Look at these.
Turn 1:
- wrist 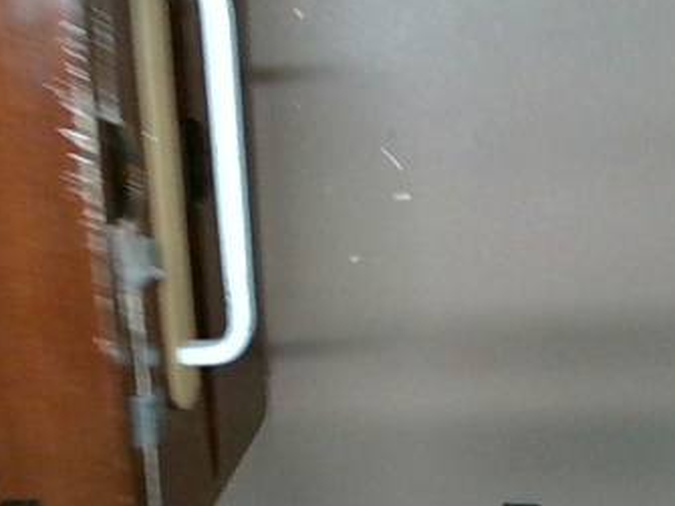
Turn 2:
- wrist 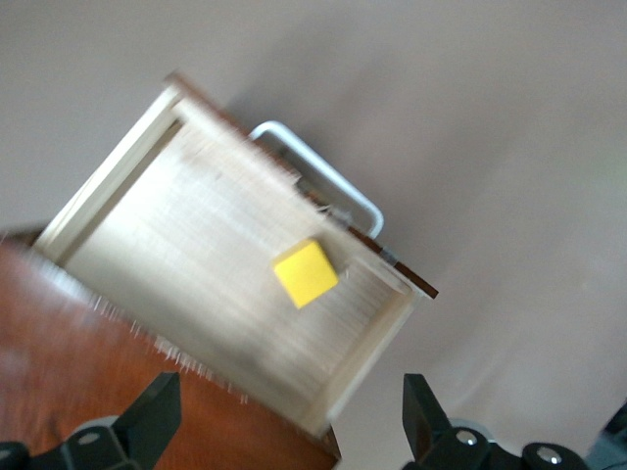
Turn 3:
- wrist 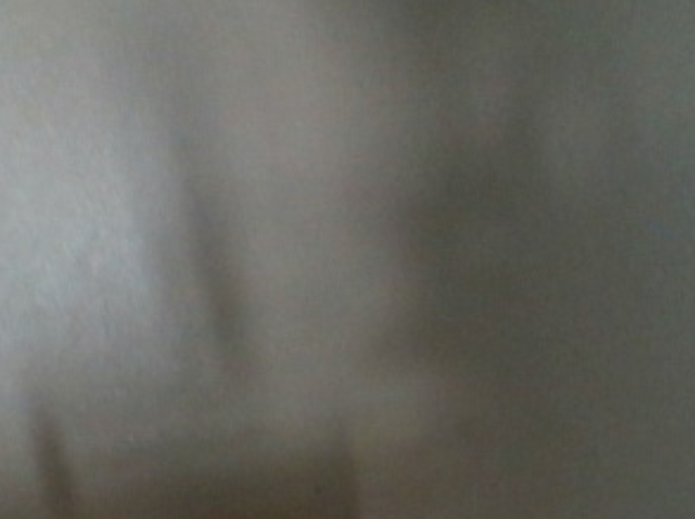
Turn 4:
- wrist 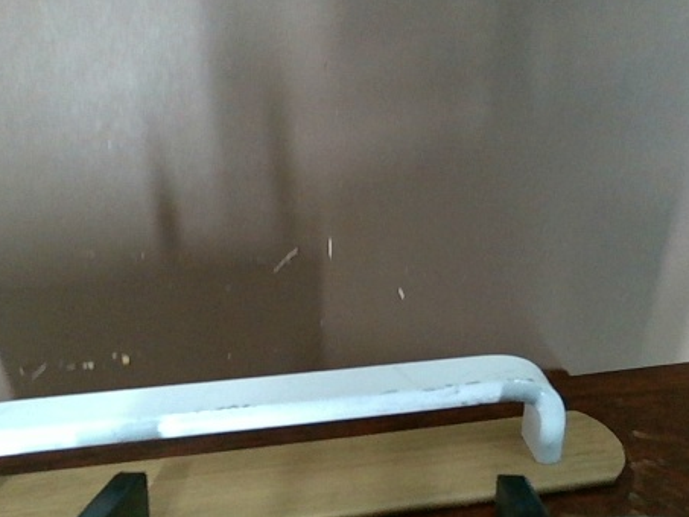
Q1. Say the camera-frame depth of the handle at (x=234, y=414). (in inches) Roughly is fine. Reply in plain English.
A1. Its depth is about 6 inches.

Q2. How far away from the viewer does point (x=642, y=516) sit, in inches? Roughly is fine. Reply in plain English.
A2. I'd say 7 inches.

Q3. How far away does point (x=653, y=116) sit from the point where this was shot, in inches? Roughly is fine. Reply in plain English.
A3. The camera is 11 inches from point (x=653, y=116).

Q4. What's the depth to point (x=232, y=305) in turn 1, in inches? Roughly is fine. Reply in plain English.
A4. Maybe 13 inches.

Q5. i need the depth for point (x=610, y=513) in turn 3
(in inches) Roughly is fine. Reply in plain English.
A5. I'd estimate 12 inches.

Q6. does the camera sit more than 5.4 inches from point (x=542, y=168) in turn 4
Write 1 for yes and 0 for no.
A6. 1

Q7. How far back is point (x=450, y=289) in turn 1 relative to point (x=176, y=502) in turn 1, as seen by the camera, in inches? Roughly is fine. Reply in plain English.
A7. That's about 6 inches.

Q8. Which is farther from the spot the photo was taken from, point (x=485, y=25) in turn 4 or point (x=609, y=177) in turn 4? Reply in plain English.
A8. My answer is point (x=609, y=177) in turn 4.

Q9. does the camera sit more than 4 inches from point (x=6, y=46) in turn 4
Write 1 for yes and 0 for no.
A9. 1

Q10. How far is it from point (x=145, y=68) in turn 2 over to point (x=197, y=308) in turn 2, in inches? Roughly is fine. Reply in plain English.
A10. It's about 12 inches.

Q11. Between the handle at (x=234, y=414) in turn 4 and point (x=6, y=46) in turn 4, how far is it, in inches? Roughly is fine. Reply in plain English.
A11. Looks like 7 inches.

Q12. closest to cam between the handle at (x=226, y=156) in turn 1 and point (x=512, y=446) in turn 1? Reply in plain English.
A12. Should be the handle at (x=226, y=156) in turn 1.

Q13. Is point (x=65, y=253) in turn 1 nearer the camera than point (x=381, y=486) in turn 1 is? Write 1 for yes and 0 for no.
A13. 1

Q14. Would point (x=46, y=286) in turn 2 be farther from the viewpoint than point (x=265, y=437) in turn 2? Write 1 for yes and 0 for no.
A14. 0

